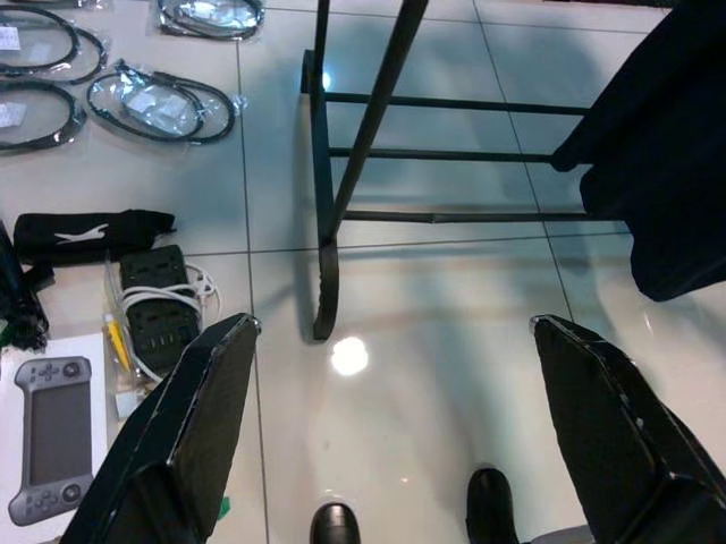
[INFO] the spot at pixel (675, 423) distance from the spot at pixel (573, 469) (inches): 1.0
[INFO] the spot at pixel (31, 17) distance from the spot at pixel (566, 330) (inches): 40.4
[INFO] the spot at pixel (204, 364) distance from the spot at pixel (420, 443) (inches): 25.8
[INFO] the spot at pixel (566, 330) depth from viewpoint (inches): 4.0
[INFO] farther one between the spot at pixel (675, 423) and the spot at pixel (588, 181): spot at pixel (588, 181)
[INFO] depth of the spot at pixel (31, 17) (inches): 31.0
